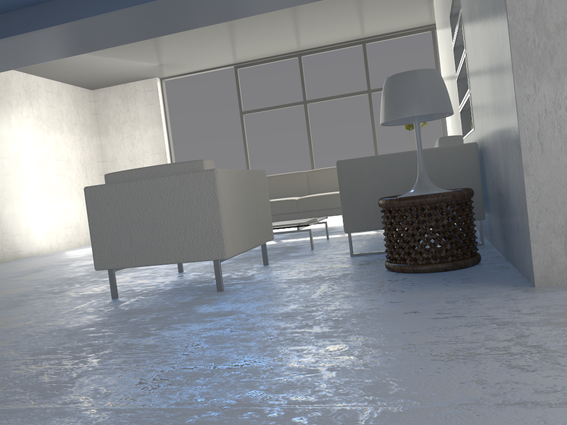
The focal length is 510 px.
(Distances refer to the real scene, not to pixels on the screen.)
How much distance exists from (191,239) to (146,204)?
296 millimetres

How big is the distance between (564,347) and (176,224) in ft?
5.84

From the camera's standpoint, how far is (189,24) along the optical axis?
80cm

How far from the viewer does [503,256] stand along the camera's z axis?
253 centimetres

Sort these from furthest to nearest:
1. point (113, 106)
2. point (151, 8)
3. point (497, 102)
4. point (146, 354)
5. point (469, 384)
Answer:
point (113, 106)
point (497, 102)
point (146, 354)
point (469, 384)
point (151, 8)

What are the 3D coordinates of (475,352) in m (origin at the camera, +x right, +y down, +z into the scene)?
(0.46, 0.34, 1.24)

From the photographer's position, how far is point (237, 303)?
217 centimetres

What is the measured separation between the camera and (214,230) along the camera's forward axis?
96.9 inches

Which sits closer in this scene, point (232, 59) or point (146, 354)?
point (146, 354)

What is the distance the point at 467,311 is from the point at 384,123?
4.07 ft

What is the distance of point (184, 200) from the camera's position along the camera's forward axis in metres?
2.49

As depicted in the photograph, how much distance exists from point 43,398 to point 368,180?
7.14 feet

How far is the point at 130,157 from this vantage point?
27.4 feet

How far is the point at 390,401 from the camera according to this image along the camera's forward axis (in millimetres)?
1025

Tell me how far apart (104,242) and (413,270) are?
154 centimetres

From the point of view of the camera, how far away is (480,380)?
1077 mm

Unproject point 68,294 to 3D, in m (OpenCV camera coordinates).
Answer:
(-1.27, 0.48, 3.01)

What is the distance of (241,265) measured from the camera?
3.36 metres

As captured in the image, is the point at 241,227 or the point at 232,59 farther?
the point at 232,59

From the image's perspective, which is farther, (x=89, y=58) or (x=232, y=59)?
(x=232, y=59)

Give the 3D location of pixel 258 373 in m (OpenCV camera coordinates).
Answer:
(-0.06, 0.40, 1.28)

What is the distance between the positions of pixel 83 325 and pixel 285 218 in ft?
10.9

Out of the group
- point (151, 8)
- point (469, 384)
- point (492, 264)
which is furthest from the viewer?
point (492, 264)
